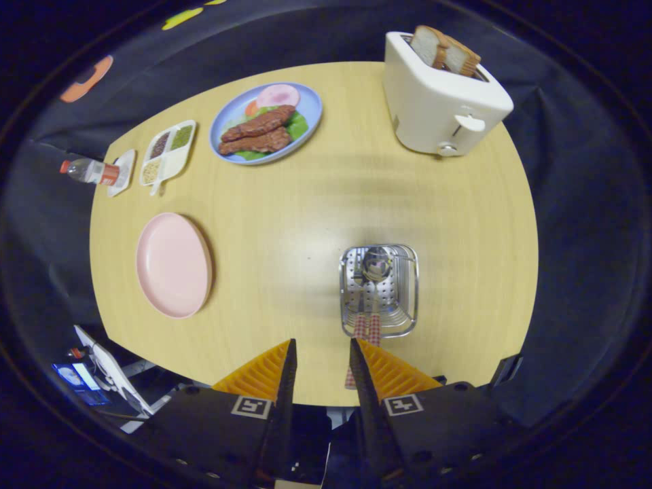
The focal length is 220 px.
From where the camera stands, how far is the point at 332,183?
30.9 cm

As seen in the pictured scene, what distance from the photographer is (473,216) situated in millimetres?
277

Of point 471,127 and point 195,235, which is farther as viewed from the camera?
point 195,235

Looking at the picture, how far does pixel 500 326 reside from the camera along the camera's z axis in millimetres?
257

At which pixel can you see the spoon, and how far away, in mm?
[376, 263], 280 mm

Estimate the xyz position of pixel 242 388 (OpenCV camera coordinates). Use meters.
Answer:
(-0.039, 0.077, 0.075)

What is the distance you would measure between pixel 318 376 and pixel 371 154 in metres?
0.410

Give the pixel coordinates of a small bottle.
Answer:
(89, 171)

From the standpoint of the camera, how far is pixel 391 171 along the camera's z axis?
29.8cm

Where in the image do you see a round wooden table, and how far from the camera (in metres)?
(317, 224), 0.308 metres

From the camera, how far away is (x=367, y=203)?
300 mm

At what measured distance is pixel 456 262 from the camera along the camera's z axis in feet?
0.908

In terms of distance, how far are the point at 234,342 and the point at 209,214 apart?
0.256 metres

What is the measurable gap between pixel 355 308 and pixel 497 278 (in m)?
0.239

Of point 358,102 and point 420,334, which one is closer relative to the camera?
point 420,334

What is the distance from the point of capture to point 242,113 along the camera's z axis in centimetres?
32.4

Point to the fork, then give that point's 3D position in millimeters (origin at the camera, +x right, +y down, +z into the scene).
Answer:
[359,299], at (45, 83, 281)

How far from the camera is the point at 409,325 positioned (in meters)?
0.273

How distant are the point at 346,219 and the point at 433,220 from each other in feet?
0.418

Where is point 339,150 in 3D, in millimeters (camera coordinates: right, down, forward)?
(21, -168, 311)

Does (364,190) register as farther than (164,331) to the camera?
No
